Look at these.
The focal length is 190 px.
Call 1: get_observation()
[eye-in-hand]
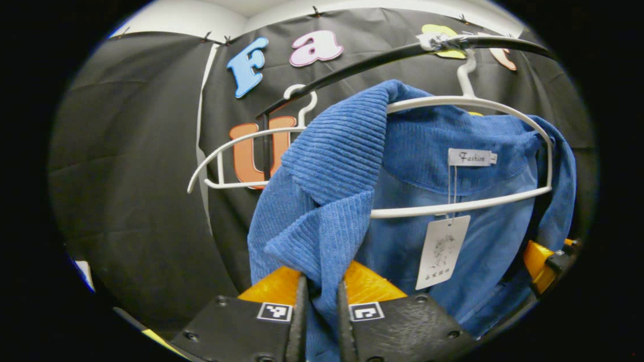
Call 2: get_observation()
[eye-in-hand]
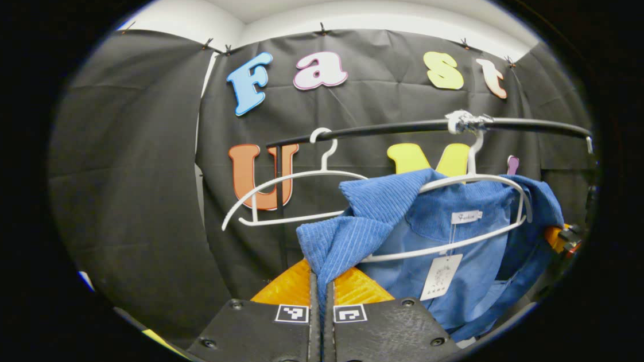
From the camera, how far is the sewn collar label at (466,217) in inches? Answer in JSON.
{"value_in": 6.1}
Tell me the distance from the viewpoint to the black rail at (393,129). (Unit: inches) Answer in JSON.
{"value_in": 8.9}
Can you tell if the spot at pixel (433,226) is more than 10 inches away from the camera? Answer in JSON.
{"value": false}
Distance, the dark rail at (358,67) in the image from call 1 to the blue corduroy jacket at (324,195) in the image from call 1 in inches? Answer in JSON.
{"value_in": 6.8}
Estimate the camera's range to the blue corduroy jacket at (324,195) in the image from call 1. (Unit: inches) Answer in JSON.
{"value_in": 3.9}
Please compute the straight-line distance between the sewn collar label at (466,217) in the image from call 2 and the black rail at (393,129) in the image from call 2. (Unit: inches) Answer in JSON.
{"value_in": 6.3}
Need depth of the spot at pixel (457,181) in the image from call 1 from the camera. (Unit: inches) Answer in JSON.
{"value_in": 4.2}
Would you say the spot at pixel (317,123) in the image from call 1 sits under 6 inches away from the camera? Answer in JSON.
{"value": true}
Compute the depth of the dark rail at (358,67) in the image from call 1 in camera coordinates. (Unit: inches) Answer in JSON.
{"value_in": 6.6}
